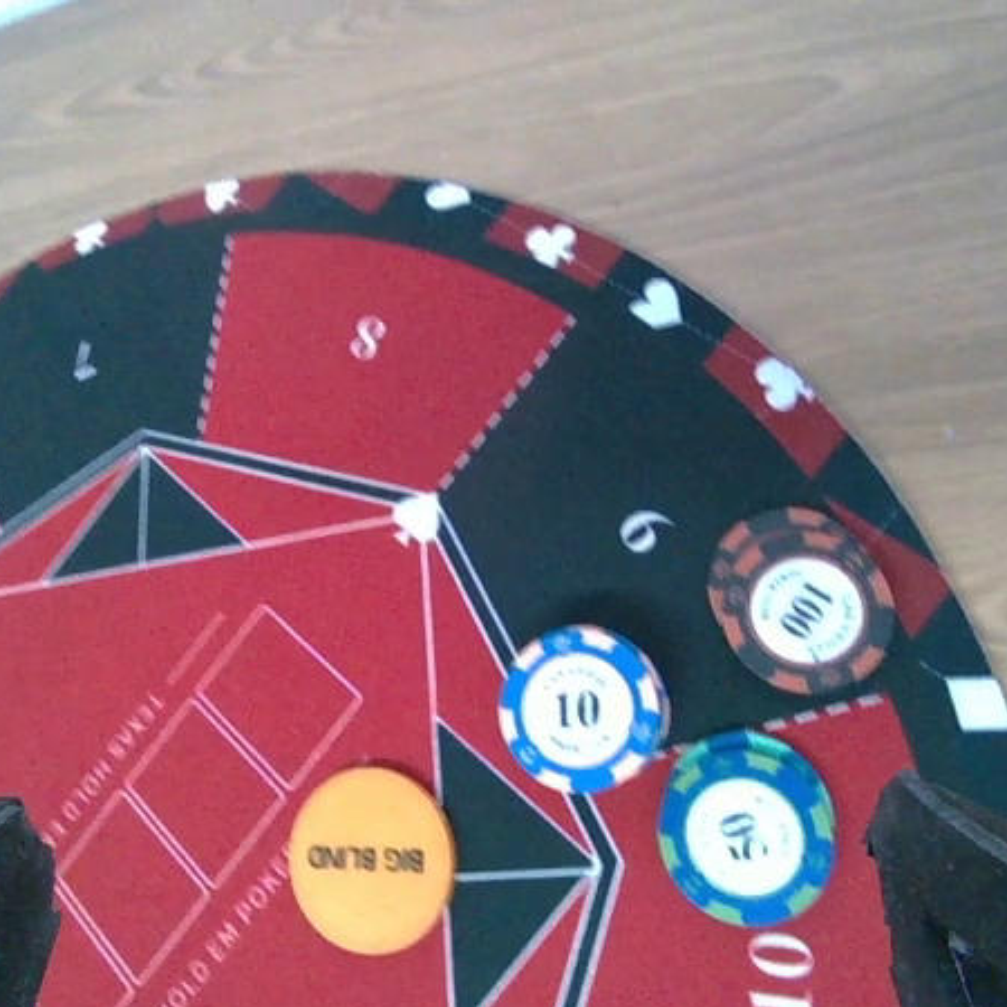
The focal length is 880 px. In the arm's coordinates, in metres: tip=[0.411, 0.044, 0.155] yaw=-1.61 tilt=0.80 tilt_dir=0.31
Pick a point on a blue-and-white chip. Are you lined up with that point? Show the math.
Blue-and-white chip: pixel (580, 703)
Going straight down, the gripper lands at: (646, 814)
Gap right in the picture ≈ -0.012 m
Gap up in the picture ≈ 0.027 m
Picture right, in the arm's axes = (cos(yaw), sin(yaw)) = (cos(-1.61), sin(-1.61)) = (-0.039, -0.999)
Picture up, in the arm's axes = (-sin(yaw), cos(yaw)) = (0.999, -0.039)
Move = gap right · picture right + gap up · picture up = -0.012 · (-0.039, -0.999) + 0.027 · (0.999, -0.039) = (0.027, 0.011) m
Target = tip + move = (0.411, 0.044) + (0.027, 0.011) = (0.438, 0.055) m
Length of the move = √(0.027² + 0.011²) = 0.029 m
Lined up (within 0.02 m)? 0.029 ≥ 0.02, so no
